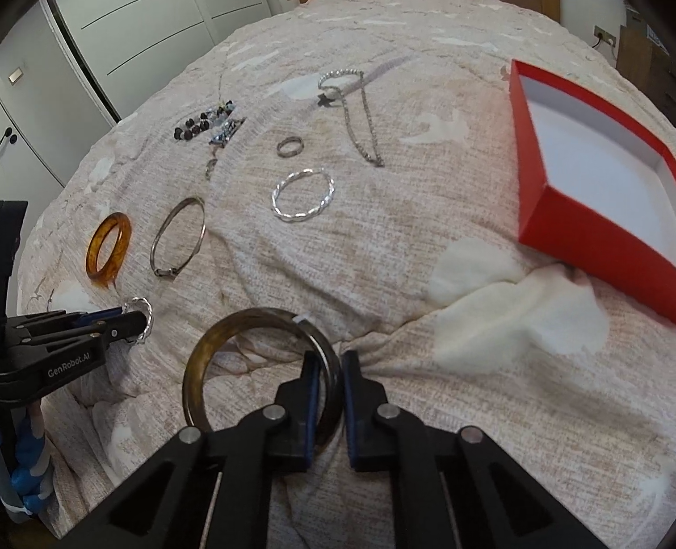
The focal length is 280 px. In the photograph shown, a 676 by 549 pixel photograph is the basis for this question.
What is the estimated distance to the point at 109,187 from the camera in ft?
0.811

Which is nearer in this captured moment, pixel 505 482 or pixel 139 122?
pixel 505 482

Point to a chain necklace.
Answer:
[357,116]

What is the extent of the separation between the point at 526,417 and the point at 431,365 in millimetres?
44

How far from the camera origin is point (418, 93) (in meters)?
0.188

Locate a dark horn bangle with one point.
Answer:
[210,348]

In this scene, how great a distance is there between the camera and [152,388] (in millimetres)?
116

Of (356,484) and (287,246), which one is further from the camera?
(287,246)

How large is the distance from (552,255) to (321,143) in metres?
0.155

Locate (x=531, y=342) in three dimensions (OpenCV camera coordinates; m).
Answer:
(0.072, 0.024, 0.081)

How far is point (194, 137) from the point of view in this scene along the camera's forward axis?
22.9 cm

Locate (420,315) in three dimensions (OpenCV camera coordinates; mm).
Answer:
(32, 16, 102)

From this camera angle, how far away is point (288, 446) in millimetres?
65

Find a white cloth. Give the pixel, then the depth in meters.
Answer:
(514, 308), 0.089 meters

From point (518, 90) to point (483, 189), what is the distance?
0.344 feet

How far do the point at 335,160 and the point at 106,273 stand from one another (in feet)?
0.706

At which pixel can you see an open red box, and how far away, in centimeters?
(554,210), 8.2 centimeters

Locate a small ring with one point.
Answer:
[290, 146]

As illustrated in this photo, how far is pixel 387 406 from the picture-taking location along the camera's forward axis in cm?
7.8

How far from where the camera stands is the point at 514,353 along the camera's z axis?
82 millimetres

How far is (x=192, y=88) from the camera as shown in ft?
1.215

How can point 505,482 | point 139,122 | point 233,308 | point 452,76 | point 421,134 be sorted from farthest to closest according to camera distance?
point 139,122 → point 452,76 → point 421,134 → point 233,308 → point 505,482
